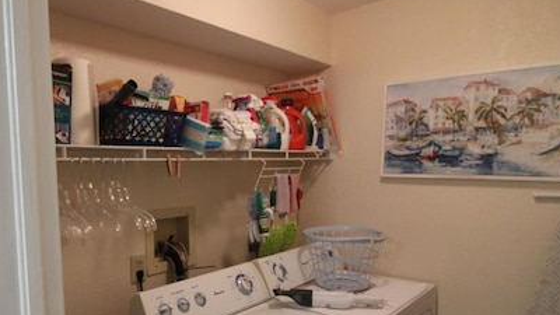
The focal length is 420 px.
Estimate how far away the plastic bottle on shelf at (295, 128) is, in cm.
216.8
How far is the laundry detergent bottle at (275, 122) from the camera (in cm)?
202.7
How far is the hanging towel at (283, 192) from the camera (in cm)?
215.2
